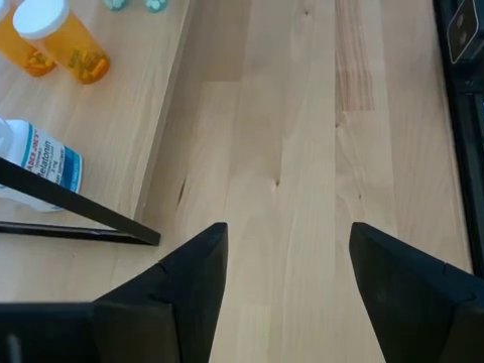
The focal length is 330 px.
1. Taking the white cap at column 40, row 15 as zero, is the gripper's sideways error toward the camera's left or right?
right
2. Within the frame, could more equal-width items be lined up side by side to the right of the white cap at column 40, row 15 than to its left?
yes
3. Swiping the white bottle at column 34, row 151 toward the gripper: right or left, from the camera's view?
right
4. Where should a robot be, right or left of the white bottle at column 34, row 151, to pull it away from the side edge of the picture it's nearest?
right
